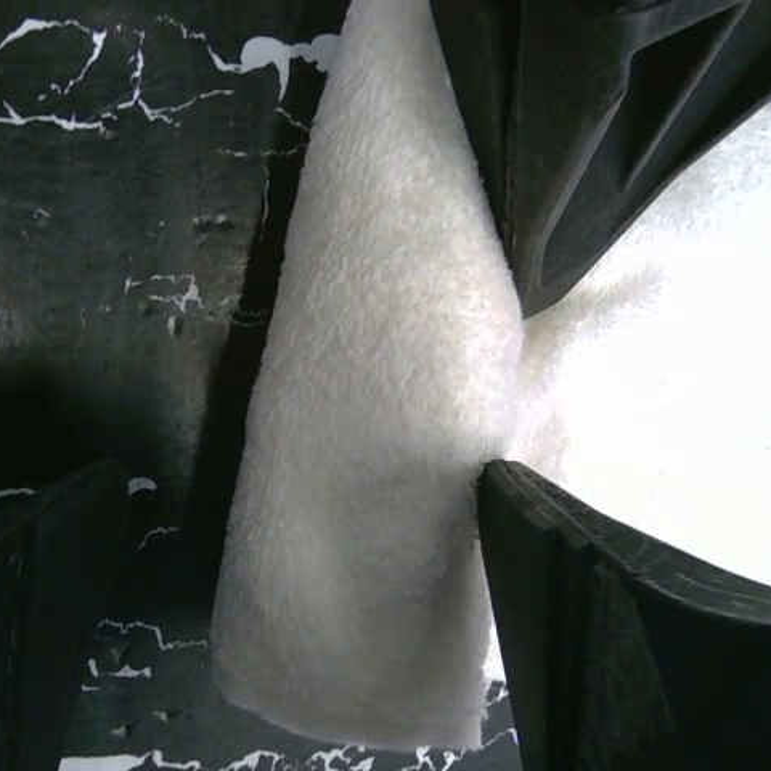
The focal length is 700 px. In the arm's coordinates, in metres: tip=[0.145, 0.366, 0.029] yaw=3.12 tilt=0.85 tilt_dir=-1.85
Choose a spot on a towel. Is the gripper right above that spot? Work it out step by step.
Towel: at (718, 392)
Going straight down, the gripper lands at: (299, 472)
Error right in the image: about 0.115 m
Error up in the image: about 0.014 m
Image right, in the arm's axes = (cos(yaw), sin(yaw)) = (cos(3.12), sin(3.12)) = (-1.000, 0.022)
Image up, in the arm's axes = (-sin(yaw), cos(yaw)) = (-0.022, -1.000)
Move = error right * image right + error up * image up = 0.115 * (-1.000, 0.022) + 0.014 * (-0.022, -1.000) = (-0.115, -0.011) m
Target = tip + move = (0.145, 0.366) + (-0.115, -0.011) = (0.030, 0.355) m
Distance to move = sqrt((-0.115)^2 + (-0.011)^2) = 0.116 m
Lined up (within 0.02 m)? 0.116 >= 0.02, so no
